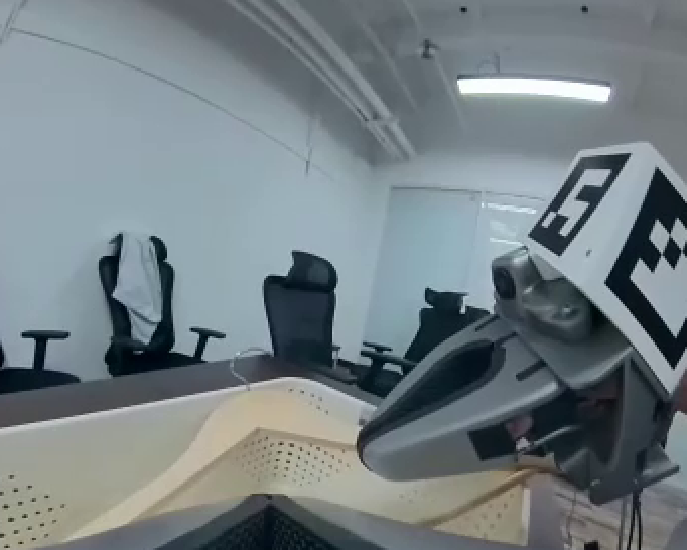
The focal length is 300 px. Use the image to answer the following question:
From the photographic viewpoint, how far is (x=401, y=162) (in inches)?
153.40

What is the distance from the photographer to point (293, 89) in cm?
264.1

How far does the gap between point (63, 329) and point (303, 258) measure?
1.334 metres

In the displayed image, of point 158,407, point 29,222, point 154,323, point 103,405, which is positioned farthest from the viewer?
point 154,323

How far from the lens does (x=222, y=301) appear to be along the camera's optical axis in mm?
2078

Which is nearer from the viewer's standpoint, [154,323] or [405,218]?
[154,323]

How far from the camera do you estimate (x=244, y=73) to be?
2154 millimetres

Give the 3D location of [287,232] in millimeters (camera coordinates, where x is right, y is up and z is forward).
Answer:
(-476, 376, 2656)

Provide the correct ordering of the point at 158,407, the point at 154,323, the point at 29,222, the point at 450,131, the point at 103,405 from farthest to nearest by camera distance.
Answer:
the point at 450,131 > the point at 154,323 > the point at 29,222 > the point at 103,405 > the point at 158,407

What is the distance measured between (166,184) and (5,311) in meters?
1.174

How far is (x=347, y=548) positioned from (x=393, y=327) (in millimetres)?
3724

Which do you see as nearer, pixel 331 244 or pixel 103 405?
pixel 103 405

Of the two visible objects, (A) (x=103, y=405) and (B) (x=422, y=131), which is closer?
(A) (x=103, y=405)

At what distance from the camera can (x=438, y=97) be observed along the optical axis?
374.2 centimetres

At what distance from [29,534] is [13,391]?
1.246m

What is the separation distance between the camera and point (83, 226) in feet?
4.137

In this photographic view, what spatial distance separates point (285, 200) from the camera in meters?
2.621

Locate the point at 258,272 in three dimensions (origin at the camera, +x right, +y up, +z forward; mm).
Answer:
(-665, 29, 2386)

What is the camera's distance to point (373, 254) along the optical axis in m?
4.027

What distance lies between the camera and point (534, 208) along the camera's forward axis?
3195 mm

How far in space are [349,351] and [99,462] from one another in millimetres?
3656

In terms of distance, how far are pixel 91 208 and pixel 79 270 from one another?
1.147 feet

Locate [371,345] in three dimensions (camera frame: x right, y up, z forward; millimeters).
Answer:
(231, -542, 2378)
